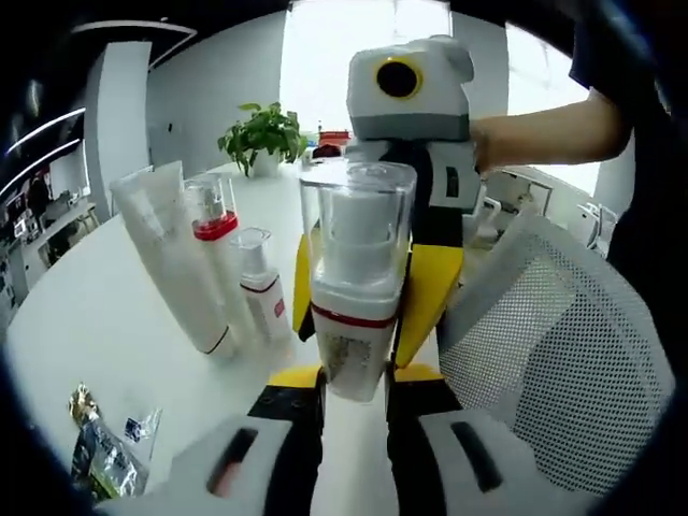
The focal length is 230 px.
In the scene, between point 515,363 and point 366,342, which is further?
point 515,363

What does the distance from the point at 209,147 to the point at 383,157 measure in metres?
3.09

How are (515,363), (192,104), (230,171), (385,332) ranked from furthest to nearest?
(192,104), (230,171), (515,363), (385,332)

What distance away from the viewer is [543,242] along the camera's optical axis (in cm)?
15.9

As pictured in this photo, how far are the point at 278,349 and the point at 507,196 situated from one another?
248.6 cm

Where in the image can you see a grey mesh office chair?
(558, 354)

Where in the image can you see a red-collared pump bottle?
[215, 231]

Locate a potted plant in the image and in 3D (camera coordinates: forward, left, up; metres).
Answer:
[260, 134], at (0.754, 0.347, 0.482)

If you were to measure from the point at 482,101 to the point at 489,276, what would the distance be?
2.48 meters

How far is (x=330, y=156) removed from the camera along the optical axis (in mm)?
1407

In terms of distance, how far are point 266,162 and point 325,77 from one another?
5.846 feet

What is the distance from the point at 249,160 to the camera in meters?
0.82

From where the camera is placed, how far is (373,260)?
63 mm

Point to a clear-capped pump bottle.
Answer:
(356, 291)

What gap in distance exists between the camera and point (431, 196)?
0.341 feet

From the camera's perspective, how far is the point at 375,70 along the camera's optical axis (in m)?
0.10

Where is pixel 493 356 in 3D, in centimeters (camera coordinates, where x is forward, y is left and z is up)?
(17.2, -14.0, -9.6)

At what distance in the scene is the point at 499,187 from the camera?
1.84 meters

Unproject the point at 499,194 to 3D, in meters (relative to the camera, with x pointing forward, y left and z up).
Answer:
(1.870, -1.521, 0.640)

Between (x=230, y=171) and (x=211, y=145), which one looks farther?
(x=211, y=145)

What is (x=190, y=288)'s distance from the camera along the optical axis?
0.14 metres

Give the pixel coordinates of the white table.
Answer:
(97, 324)

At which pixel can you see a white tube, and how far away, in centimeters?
[167,253], 11.7 centimeters
